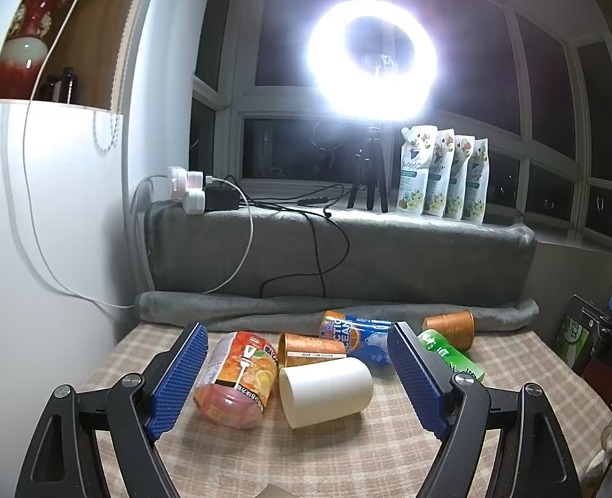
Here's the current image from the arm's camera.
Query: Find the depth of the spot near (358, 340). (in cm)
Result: 35.7 centimetres
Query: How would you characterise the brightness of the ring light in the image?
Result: The ring light is overexposed and appears as a glaring white ring.
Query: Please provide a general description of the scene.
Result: Two black gripper arms with blue pads reach over a checked cloth on which several containers lie, in white, brown, green, blue and orange. Behind them is a grey fabric-covered ledge holding cables, a lit ring light on a tripod and a row of white pouches. Dark windows surround the area.
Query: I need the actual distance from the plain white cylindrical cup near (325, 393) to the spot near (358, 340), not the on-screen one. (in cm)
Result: 12.7 centimetres
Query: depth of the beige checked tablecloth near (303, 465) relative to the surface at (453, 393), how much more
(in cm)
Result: 13.8 centimetres
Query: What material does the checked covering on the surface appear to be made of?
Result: It appears to be made of woven fabric.
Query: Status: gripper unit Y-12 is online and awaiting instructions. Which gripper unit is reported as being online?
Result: Unit Y-12
